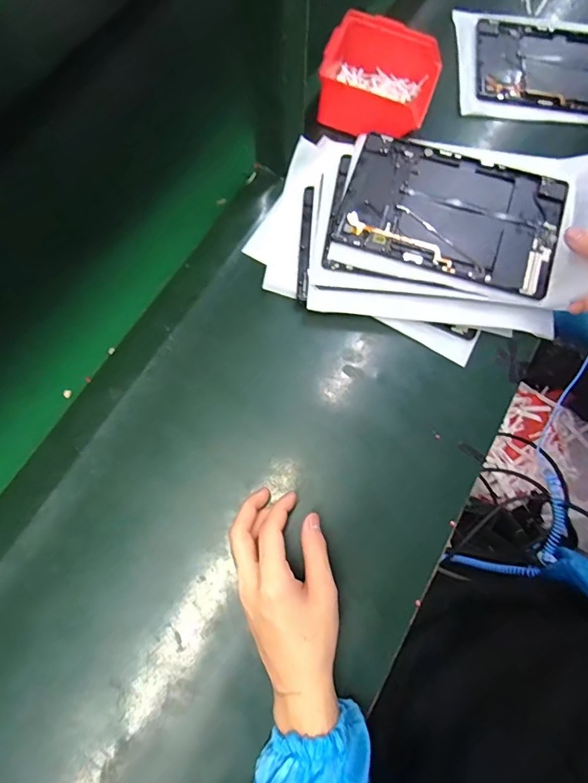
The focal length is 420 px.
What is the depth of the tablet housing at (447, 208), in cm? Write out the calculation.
Endpoints: (342, 196), (557, 241)
True size ≈ 24.9 cm
Size in the image = √((557 - 342)² + (241 - 196)²) = 220 px
Depth = focal length × true size / size in the image = 420 × 24.9 / 220 = 47.5 cm
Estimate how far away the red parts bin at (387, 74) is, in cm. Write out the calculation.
Endpoints: (355, 9), (355, 137)
True size ≈ 16.2 cm
Size in the image = 137 - 9 = 128 px
Depth = focal length × true size / size in the image = 420 × 16.2 / 128 = 53.2 cm
